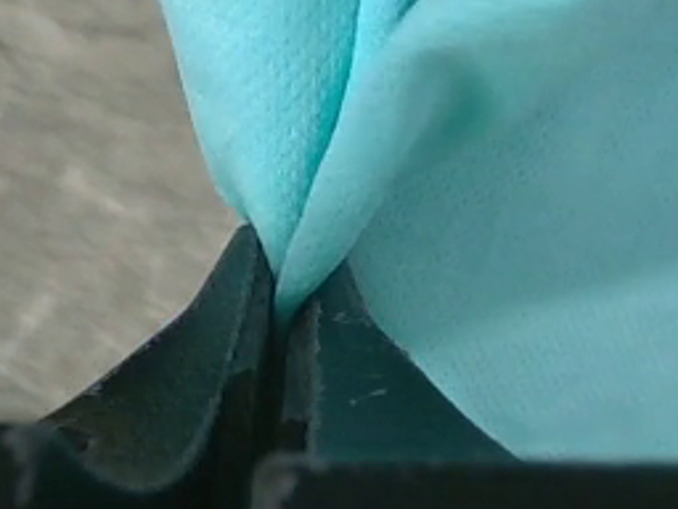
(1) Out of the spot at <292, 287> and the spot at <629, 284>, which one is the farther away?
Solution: the spot at <629, 284>
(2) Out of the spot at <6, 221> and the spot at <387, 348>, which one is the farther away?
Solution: the spot at <6, 221>
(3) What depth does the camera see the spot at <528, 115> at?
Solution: 15.1cm
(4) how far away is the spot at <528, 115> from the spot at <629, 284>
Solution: 3.8cm
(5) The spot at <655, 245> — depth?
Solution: 17.0cm
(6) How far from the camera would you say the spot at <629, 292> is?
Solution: 17.2cm
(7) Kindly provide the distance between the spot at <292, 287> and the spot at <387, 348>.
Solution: 2.0cm
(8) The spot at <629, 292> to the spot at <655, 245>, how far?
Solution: 0.9cm
